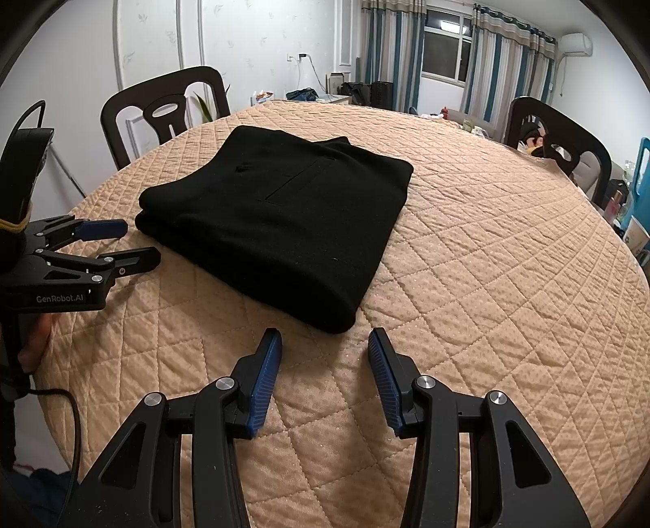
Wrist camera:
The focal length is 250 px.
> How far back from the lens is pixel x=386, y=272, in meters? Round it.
0.15
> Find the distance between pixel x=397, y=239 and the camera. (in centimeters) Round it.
17
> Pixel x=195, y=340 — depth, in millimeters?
119
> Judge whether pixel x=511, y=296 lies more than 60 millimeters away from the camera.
yes
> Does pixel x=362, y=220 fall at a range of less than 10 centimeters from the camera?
no
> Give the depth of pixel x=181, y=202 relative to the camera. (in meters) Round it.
0.16
